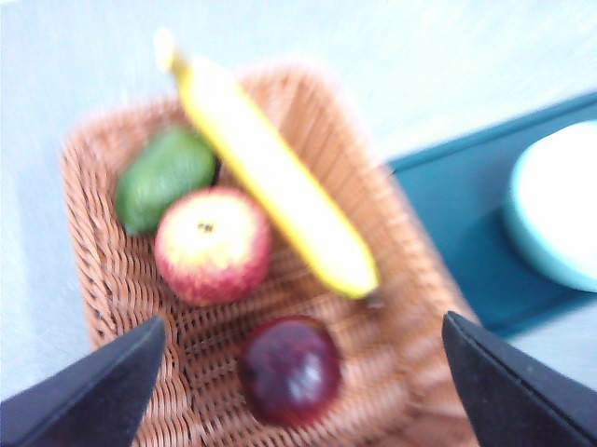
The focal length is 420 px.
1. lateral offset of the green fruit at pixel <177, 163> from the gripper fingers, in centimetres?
Left 9 cm
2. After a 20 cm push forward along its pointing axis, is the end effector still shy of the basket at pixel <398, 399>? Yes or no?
No
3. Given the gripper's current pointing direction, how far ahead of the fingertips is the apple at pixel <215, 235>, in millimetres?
Roughly 123 mm
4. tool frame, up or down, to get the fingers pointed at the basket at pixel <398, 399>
Down
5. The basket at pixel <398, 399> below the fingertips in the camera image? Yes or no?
Yes
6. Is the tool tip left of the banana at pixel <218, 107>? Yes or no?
No
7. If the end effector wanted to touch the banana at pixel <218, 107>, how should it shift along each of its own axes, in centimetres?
Left 6 cm / up 5 cm / forward 19 cm
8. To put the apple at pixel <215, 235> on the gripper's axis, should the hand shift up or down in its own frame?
Down
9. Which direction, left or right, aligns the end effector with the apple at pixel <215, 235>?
Left
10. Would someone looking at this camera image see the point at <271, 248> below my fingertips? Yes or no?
No
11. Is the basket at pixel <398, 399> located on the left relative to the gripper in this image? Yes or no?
No
